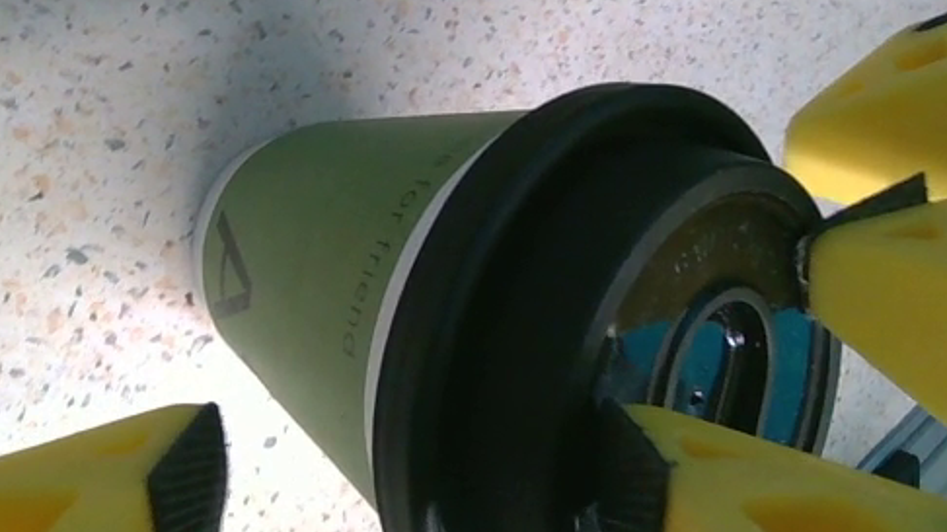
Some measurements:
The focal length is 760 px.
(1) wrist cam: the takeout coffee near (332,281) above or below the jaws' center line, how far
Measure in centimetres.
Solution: Up by 0.5 cm
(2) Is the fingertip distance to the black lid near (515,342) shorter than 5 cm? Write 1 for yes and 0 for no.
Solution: 1
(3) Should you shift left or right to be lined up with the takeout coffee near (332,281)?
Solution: Left
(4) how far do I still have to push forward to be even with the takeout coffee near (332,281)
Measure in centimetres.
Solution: ~2.6 cm
